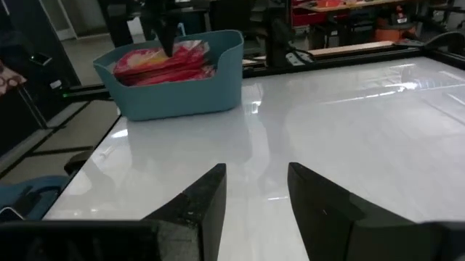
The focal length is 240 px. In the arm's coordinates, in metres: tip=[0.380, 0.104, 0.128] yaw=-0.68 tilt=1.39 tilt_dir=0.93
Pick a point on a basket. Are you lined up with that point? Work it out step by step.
Basket: pixel (182, 91)
Where the gripper would land if it went straight down: below the image
Gap right in the image: about -0.113 m
Gap up in the image: about 0.296 m
Image right, in the arm's axes = (cos(yaw), sin(yaw)) = (cos(-0.68), sin(-0.68)) = (0.778, -0.629)
Image up, in the arm's axes = (-sin(yaw), cos(yaw)) = (0.629, 0.778)
Move = gap right * image right + gap up * image up = -0.113 * (0.778, -0.629) + 0.296 * (0.629, 0.778) = (0.098, 0.301) m
Goal = tip + move = (0.380, 0.104) + (0.098, 0.301) = (0.478, 0.405) m
Length of the move = sqrt(0.098^2 + 0.301^2) = 0.317 m
Lined up (within 0.02 m)? 0.317 >= 0.02, so no
